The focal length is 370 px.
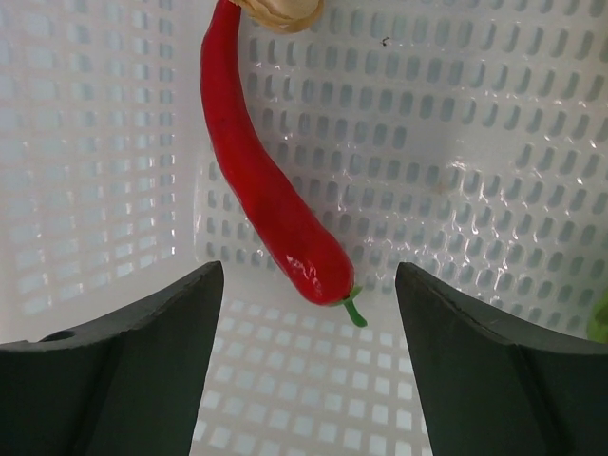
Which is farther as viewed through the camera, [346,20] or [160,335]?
[346,20]

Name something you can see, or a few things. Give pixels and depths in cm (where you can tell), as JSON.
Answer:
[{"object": "beige bulb", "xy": [282, 11]}, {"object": "red chili pepper", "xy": [261, 185], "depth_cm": 18.0}]

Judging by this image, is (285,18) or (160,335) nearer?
(160,335)

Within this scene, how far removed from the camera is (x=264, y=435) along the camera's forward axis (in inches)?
6.02

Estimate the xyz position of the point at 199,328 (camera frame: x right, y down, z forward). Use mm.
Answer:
(-32, 31, 113)

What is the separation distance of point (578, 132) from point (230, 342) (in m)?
0.196

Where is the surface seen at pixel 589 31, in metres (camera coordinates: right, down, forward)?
(0.123, -0.084, 0.159)

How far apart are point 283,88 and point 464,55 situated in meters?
0.088

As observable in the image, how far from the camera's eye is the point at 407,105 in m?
0.183

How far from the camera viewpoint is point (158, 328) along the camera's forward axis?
8.5 cm

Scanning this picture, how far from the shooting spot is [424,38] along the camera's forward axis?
172mm

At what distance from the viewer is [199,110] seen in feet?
0.639

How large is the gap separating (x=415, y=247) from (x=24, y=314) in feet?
0.600

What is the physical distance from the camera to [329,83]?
186 mm

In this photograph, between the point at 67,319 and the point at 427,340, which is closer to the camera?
the point at 427,340

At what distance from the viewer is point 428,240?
0.201m

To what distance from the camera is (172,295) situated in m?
0.097

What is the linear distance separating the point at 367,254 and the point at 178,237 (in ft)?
0.347
